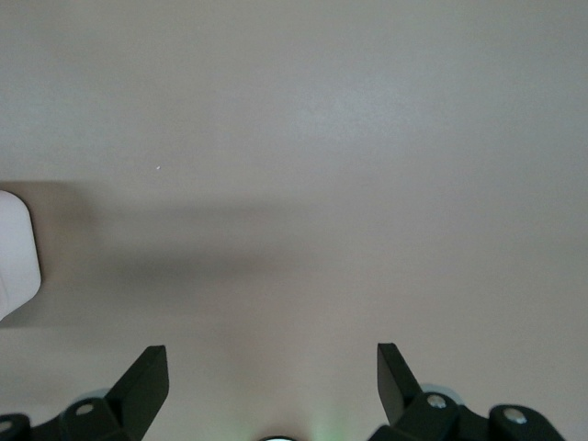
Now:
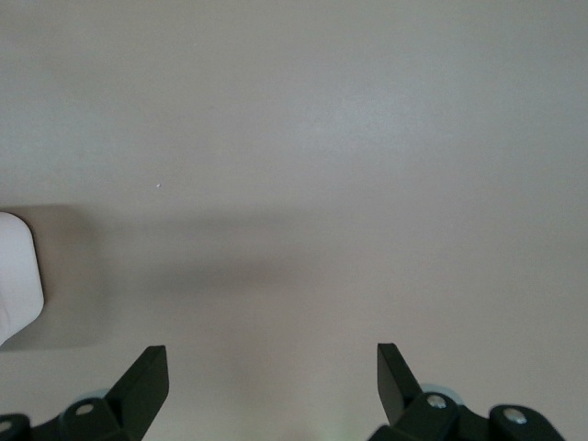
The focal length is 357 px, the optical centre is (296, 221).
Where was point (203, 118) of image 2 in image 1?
[204, 102]
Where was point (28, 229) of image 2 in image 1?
[25, 207]
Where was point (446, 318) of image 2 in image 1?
[435, 304]
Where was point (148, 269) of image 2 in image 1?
[146, 250]
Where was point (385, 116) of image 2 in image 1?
[384, 105]
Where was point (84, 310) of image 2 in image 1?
[82, 290]
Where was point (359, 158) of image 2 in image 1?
[357, 146]
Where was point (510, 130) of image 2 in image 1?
[504, 123]
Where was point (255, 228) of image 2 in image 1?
[254, 212]
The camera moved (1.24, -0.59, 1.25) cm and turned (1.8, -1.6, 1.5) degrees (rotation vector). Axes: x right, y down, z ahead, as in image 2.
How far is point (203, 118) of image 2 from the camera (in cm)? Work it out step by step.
Same point in image 1: (204, 102)
Lens distortion: small
Without the rotation = (204, 102) rotated by (-1.8, 1.6, -1.5) degrees = (213, 117)
Disparity in x = 213 - 203 = 10 px
Pixels from centre = 213 - 296 = -83 px
Depth = (focal length * move right - pixels from centre * move ahead) / disparity = (357 * 1.24 - (-83) * 1.25) / 10 = (442.68 - (-103.75)) / 10 = 546.43 / 10 = 54.6 cm
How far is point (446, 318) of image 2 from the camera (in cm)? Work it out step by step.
Same point in image 1: (435, 304)
Lens distortion: small
Without the rotation = (435, 304) rotated by (-1.8, 1.6, -1.5) degrees = (450, 313)
Disparity in y = 313 - 318 = -5 px, too small to triangulate
Estimated depth: about 59.8 cm
